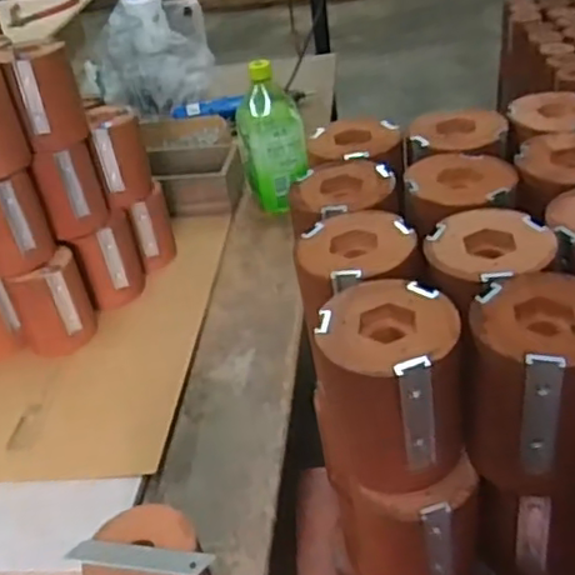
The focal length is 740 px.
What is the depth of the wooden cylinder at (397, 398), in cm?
43.3
